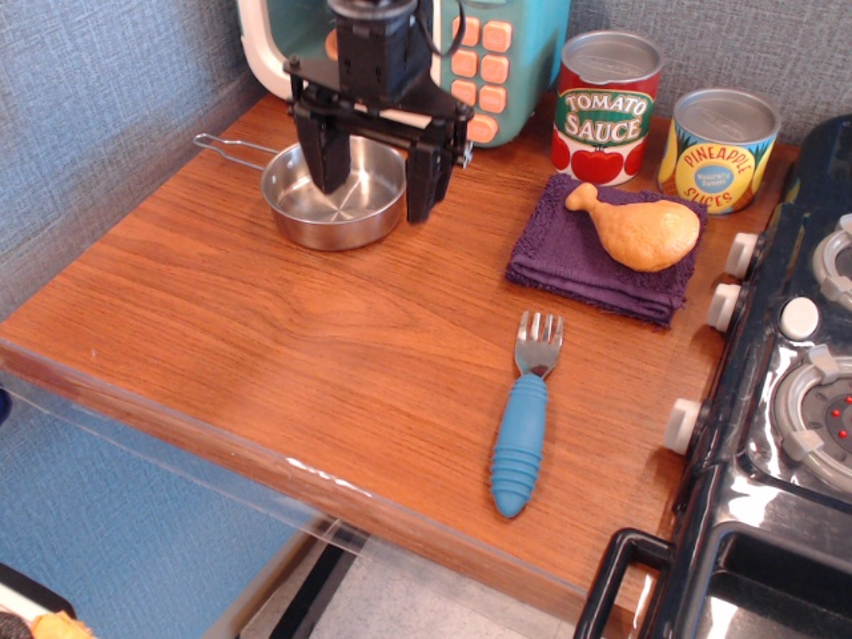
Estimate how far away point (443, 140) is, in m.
0.388
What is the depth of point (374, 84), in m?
0.379
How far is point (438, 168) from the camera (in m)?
0.394
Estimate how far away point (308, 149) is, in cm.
42.2
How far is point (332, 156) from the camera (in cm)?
43.3
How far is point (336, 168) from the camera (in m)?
0.442
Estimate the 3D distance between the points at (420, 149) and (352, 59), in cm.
5.2
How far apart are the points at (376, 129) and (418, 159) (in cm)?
3.1
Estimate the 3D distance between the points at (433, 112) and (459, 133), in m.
0.017
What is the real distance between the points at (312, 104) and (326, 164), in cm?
3.5
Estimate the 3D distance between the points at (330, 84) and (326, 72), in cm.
1.2
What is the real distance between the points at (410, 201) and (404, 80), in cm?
6.0
